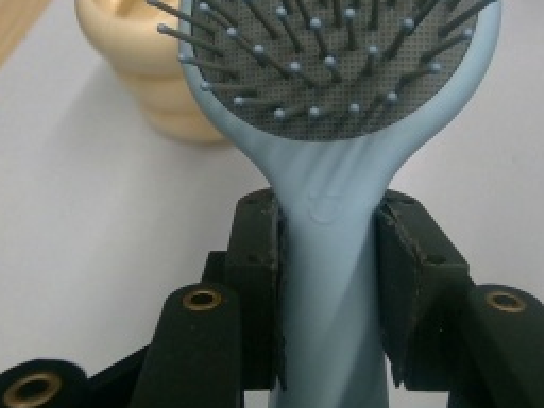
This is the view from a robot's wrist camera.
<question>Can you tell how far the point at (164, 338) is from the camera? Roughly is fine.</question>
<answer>0.06 m</answer>
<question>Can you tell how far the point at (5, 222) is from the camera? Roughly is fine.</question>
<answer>0.30 m</answer>
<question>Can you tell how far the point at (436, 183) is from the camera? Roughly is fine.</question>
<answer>0.26 m</answer>
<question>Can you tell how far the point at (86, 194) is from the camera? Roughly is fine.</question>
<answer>0.30 m</answer>
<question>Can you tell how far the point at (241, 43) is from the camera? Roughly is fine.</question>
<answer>0.09 m</answer>
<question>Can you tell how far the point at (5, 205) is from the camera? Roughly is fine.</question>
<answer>0.31 m</answer>
